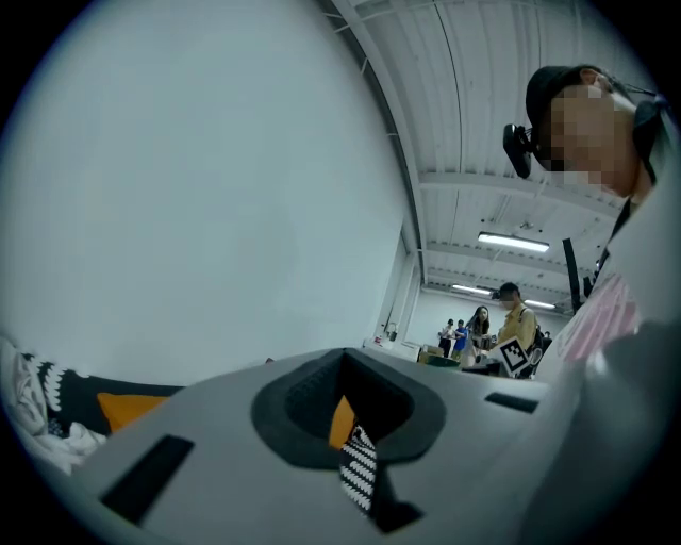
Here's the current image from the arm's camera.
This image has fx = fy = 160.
Question: How much farther off is pixel x=360, y=335 than pixel x=301, y=138 (cm)? A rough figure will do. Number only.
Answer: 78

Question: So how much further back is pixel x=465, y=313 than pixel x=452, y=228, then (cm)? A rough figure will do. Number only.
Answer: 181

Question: Based on this photo, what's the distance between pixel x=419, y=316 and pixel x=360, y=335 (cm)? A rough figure will do. Number only.
Answer: 410

Question: Give the depth of pixel x=369, y=220 relative to the camera. Measure in cm. A rough figure will do. Number only.
Answer: 108

Question: Kindly provide the distance between pixel x=369, y=220 and pixel x=375, y=303. Measure in cm. A rough figure will do. Number only.
Answer: 76

Question: Of pixel x=375, y=303 and pixel x=419, y=316, which has the smaller depth?
Answer: pixel x=375, y=303

